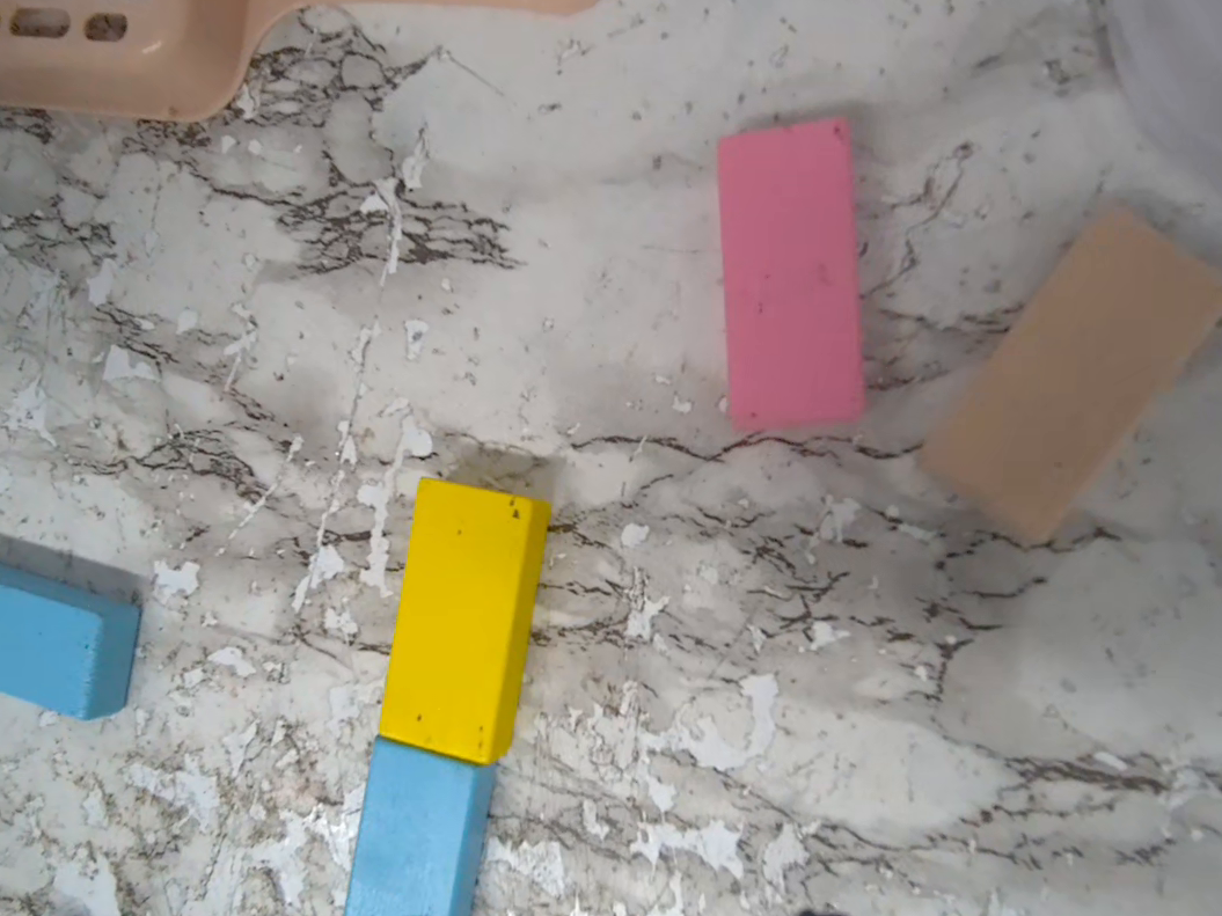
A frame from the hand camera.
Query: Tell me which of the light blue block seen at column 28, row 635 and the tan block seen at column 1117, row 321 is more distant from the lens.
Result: the light blue block
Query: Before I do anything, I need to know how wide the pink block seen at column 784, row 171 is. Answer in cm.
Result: about 2.8 cm
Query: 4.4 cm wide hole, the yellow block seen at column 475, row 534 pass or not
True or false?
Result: true
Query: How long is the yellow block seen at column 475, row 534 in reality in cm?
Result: about 6.0 cm
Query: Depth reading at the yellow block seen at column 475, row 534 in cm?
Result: about 18.6 cm
